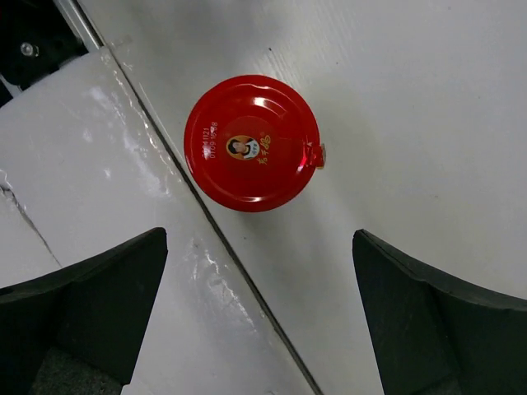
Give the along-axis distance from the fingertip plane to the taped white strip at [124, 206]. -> I'd say 9.9cm.
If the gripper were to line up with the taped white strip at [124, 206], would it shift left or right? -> That's left.
